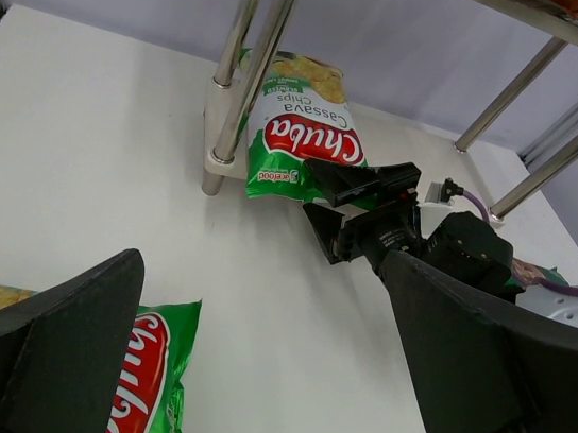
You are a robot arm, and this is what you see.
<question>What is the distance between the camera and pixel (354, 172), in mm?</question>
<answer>450 millimeters</answer>
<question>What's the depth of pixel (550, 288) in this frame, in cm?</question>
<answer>38.3 centimeters</answer>
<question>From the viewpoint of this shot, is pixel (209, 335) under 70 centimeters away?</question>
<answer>yes</answer>
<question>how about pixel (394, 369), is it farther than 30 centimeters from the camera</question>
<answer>yes</answer>
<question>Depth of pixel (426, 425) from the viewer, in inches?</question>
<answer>4.6 inches</answer>
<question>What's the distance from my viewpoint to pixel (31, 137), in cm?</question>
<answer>49.6 centimeters</answer>
